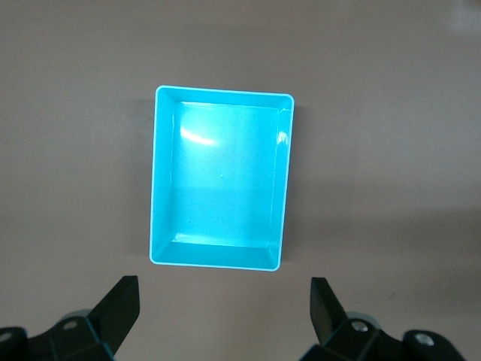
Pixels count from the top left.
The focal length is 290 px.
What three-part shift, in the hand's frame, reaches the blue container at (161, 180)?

Left: 14.6 centimeters, up: 3.3 centimeters, forward: 40.1 centimeters.

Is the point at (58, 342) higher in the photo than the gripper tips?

No.

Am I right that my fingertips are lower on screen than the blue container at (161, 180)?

Yes.

